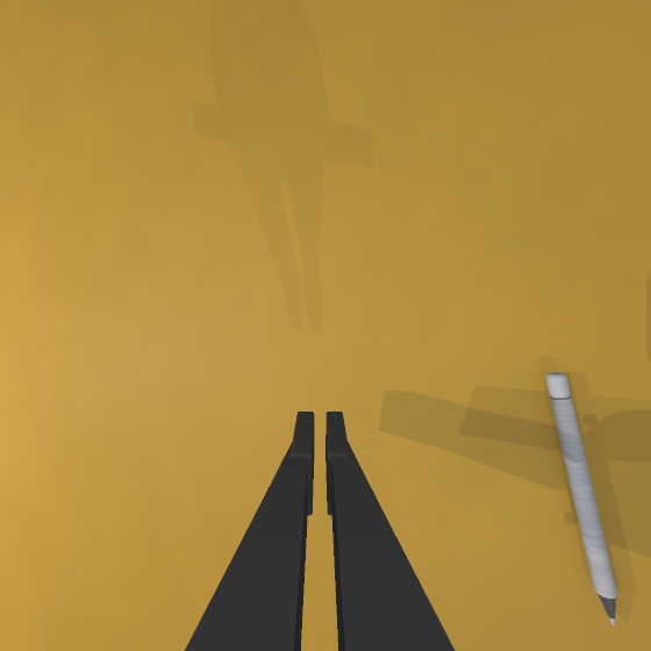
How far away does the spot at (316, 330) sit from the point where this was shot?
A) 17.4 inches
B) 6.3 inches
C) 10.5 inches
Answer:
B
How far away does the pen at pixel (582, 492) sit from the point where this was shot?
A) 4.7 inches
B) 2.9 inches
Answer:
A
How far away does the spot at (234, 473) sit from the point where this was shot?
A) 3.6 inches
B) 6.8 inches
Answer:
B
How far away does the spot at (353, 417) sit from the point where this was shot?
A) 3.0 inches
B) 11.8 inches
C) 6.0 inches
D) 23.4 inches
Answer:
C
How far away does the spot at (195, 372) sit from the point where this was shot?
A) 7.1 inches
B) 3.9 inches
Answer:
A
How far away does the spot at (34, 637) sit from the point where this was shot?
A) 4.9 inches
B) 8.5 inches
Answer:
B
